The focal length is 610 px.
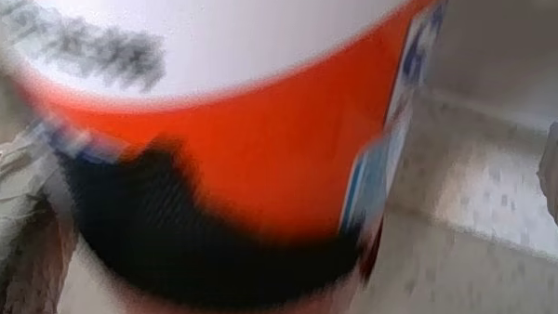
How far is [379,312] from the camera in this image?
19.1cm

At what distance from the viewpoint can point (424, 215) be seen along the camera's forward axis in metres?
0.21

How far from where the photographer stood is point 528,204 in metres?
0.20

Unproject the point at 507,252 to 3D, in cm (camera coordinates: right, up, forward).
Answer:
(7.8, -3.3, 20.8)

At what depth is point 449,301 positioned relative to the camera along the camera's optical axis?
19.5 cm

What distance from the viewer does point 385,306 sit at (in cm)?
19.2

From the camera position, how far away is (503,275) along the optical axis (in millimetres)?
203

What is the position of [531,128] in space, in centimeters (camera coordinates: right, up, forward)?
(7.8, 0.9, 18.9)

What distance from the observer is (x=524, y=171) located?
19.3cm

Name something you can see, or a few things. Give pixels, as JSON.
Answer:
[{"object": "orange-and-white bottle", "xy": [227, 45]}]

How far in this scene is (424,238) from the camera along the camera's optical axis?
20.9 centimetres
